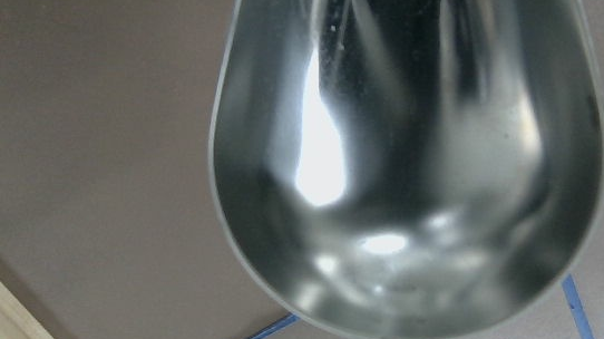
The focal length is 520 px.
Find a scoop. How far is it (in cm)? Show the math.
Pixel: (407, 139)
Opposite edges: (215, 192), (598, 192)
Size in pixels = 598 - 215 = 383 px
True size ~ 9.8 cm
Distance = focal length * true size / size in pixels = 520 * 9.8 / 383 = 13.3 cm
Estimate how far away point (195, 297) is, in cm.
35.5
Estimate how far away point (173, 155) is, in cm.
32.8
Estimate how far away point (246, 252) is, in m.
0.121
